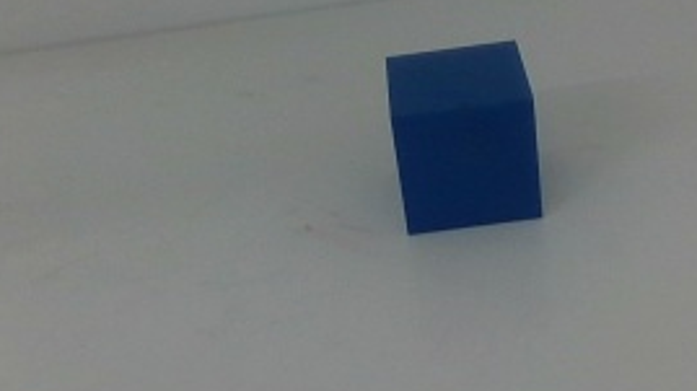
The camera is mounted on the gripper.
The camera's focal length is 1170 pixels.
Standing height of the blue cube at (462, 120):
5.2 centimeters
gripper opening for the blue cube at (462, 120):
5.0 centimeters
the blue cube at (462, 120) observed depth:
40.9 centimeters
